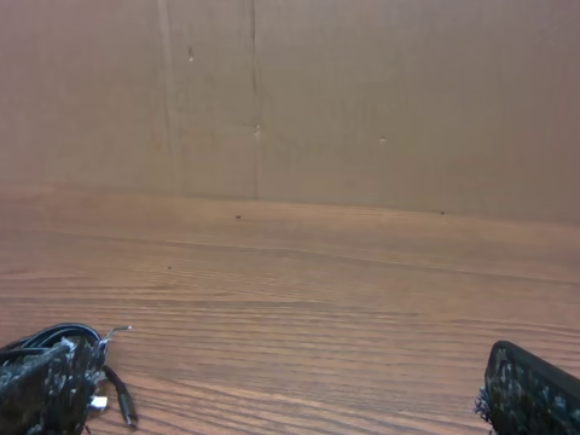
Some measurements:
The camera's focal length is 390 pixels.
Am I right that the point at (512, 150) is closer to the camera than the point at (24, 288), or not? no
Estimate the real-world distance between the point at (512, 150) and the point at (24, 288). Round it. 65 centimetres
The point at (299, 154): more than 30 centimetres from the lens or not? yes
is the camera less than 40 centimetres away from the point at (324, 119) no
